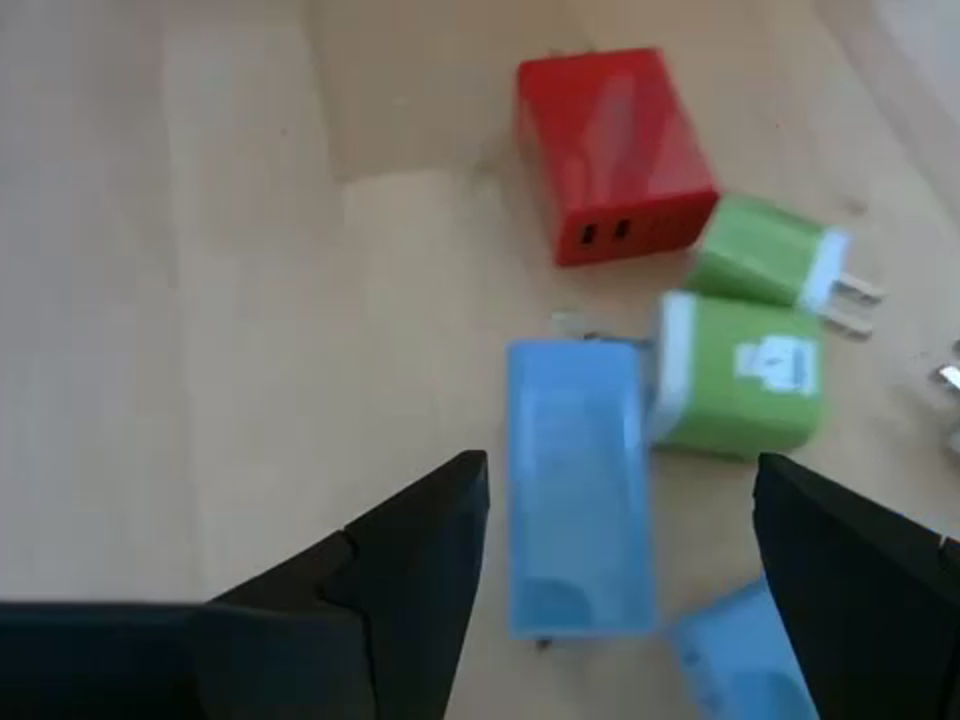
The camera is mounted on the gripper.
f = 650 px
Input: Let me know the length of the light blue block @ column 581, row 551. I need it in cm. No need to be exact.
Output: About 5 cm.
